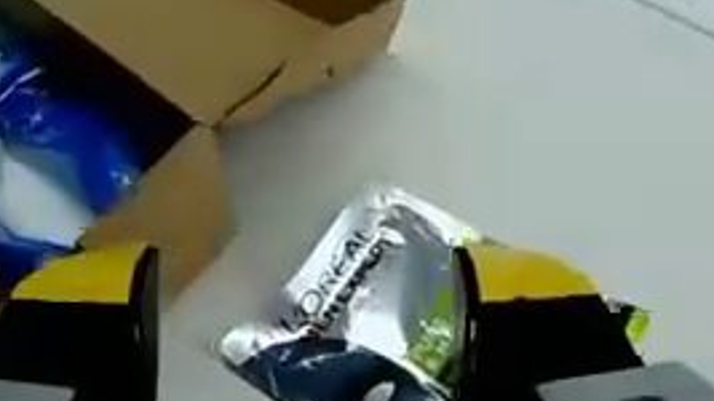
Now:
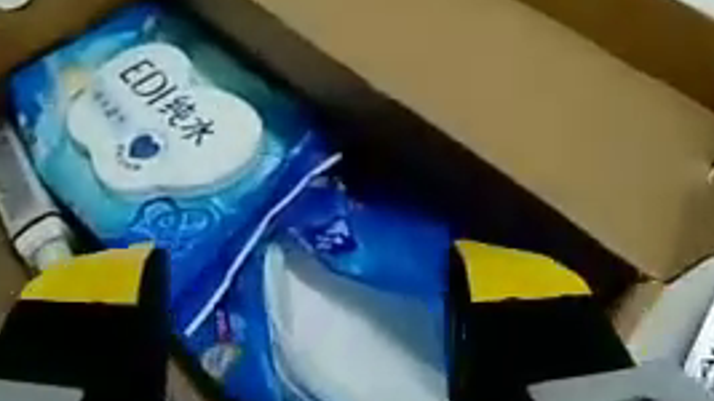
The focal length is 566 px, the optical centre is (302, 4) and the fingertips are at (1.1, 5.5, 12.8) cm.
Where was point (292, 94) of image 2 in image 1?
[21, 34]
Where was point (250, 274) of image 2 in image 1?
out of view
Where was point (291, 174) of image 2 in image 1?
[6, 83]
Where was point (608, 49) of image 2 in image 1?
out of view
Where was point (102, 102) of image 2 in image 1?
out of view
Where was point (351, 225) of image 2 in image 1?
[44, 115]
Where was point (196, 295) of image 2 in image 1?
out of view
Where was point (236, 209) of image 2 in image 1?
out of view
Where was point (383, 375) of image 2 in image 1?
[47, 208]
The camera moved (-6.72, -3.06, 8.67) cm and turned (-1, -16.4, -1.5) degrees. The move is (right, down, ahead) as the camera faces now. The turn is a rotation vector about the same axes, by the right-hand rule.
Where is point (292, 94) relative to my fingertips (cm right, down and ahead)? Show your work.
In image 1: (21, 34)
Lens distortion: too large to triangulate
Depth by eye ≈ 23.3 cm
Right of the camera = (x − centre x) × depth ÷ focal length = (292 − 302) × 23.3 ÷ 566 = -0.4 cm
Down from the camera = (y − centre y) × depth ÷ focal length = (94 − 4) × 23.3 ÷ 566 = 3.7 cm
From the fingertips = (right, down, depth) − fingertips = (-0.4, 3.7, 23.3) − (1.1, 5.5, 12.8) = (-1.5, -1.8, 10.5) cm
Is that point where the fingertips would close? no
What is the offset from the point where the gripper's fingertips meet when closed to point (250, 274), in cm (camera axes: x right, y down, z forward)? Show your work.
In image 1: out of view, so can't triangulate
Depth by eye ≈ 17.9 cm
Right of the camera ≈ -1.8 cm
Down from the camera ≈ 9.3 cm
From the fingertips = (right, down, depth) − fingertips = (-1.8, 9.3, 17.9) − (1.1, 5.5, 12.8) = (-2.9, 3.8, 5.1) cm
Is that point where the fingertips would close? no
